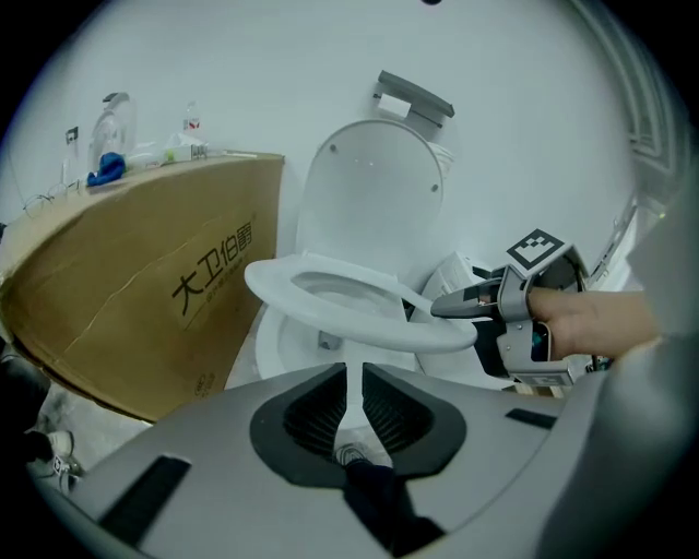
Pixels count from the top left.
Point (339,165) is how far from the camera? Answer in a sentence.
The depth of point (339,165) is 0.351 metres.
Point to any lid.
(371,197)
